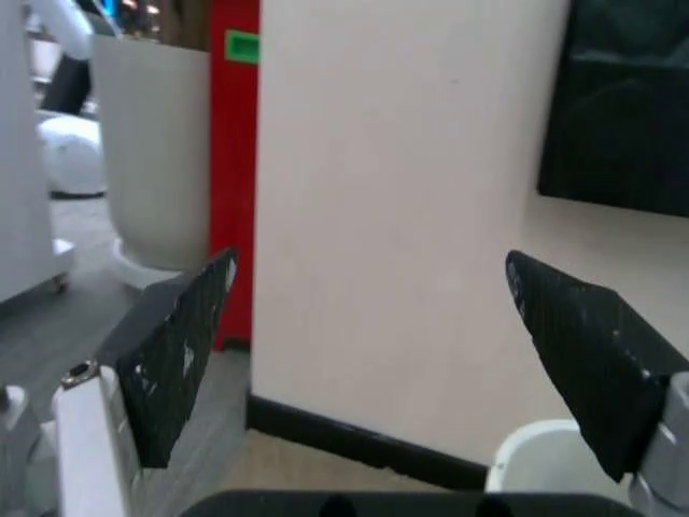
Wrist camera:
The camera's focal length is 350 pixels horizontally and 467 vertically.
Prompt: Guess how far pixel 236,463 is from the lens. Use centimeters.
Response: Around 60.3 centimeters.

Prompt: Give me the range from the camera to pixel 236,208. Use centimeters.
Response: 73.7 centimeters from the camera.

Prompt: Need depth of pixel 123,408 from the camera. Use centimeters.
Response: It's 7.1 centimeters away.

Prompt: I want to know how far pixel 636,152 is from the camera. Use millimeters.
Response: Pixel 636,152 sits about 396 millimeters away.

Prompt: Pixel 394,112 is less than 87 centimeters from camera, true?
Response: Yes

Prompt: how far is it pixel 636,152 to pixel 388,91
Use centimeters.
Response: They're about 29.6 centimeters apart.

